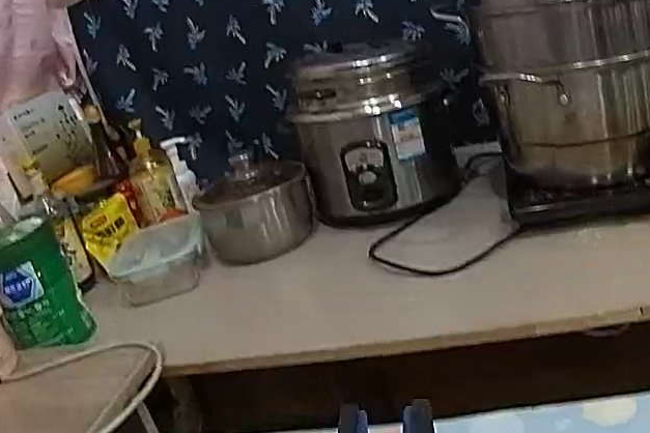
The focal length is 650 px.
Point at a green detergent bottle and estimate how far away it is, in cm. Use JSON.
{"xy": [31, 285], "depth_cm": 78.4}
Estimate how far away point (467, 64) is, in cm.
113.6
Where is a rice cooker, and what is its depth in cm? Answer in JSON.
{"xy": [371, 150], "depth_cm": 92.4}
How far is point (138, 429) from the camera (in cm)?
76.5
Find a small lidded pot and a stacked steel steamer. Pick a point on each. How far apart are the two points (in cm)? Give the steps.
Small lidded pot: pixel (253, 209), depth ≈ 94.3 cm
Stacked steel steamer: pixel (575, 57), depth ≈ 73.5 cm
Difference across the image ≈ 46.3 cm
Depth difference = 94.3 - 73.5 = 20.8 cm
Total distance = √(difference across the image² + depth difference²) = √(46.3² + 20.8²) = 50.8 cm
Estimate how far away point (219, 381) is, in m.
0.79
